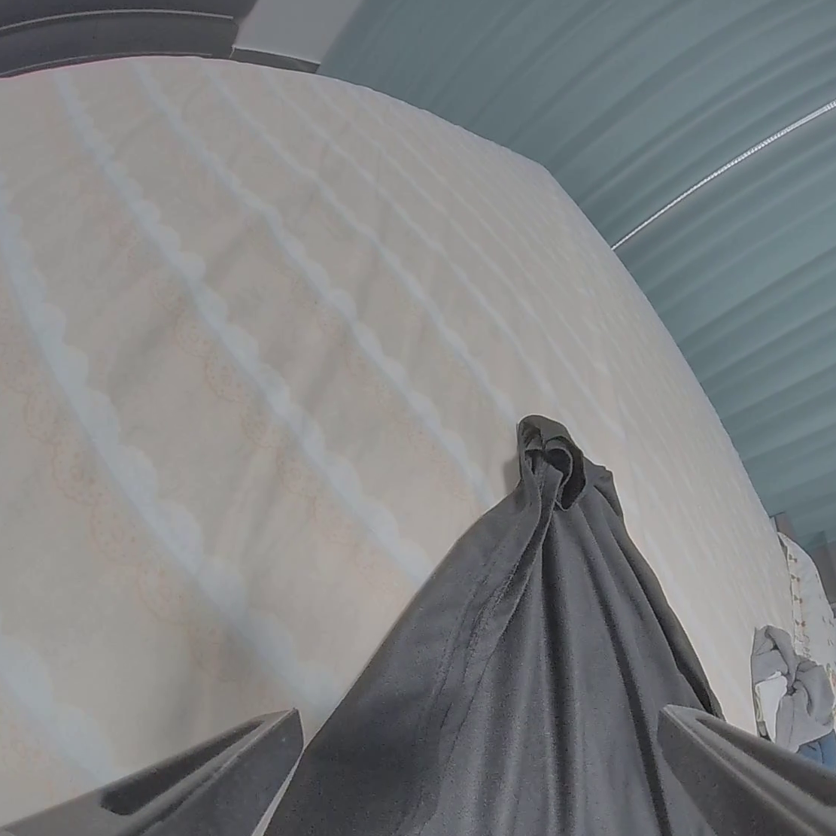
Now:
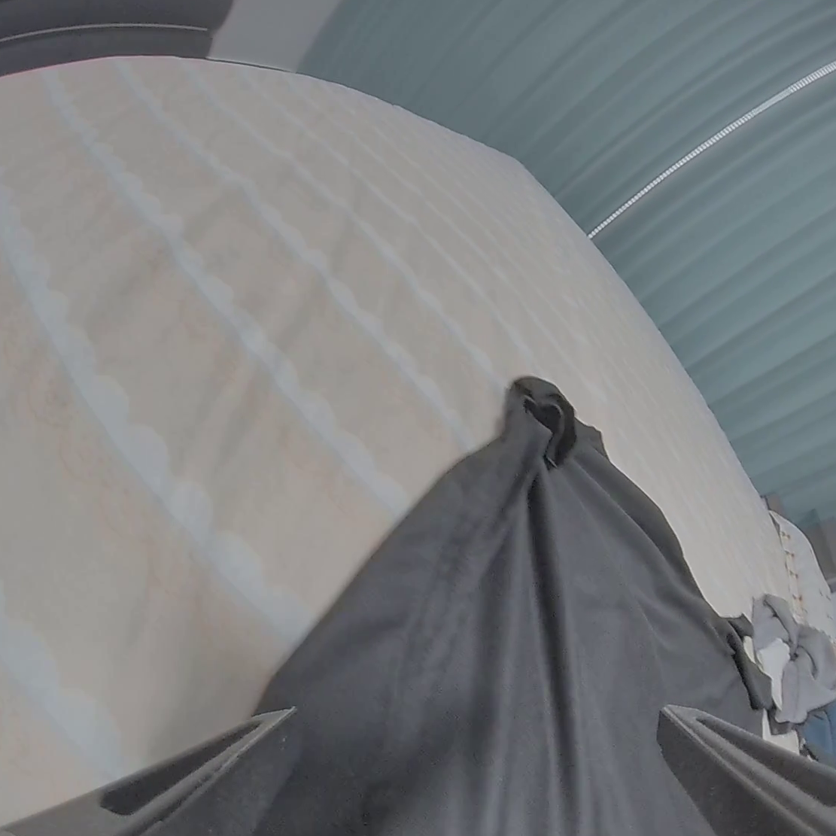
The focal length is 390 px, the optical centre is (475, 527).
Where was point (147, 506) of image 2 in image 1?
[181, 589]
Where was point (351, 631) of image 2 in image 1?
[377, 702]
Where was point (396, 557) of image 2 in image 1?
[419, 628]
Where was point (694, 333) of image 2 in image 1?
[712, 348]
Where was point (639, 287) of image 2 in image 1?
[659, 300]
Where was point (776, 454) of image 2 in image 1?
[787, 475]
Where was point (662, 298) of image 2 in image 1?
[682, 313]
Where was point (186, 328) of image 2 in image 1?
[210, 389]
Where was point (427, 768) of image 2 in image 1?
[441, 821]
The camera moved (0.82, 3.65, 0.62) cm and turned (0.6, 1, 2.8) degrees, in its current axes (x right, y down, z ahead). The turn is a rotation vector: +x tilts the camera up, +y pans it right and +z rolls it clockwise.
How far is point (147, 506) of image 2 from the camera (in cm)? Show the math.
Same point in image 1: (181, 589)
Lens distortion: too large to triangulate
Depth ≈ 11.3 cm
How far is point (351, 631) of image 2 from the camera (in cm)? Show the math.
Same point in image 1: (377, 702)
Lens distortion: too large to triangulate
Depth ≈ 14.5 cm
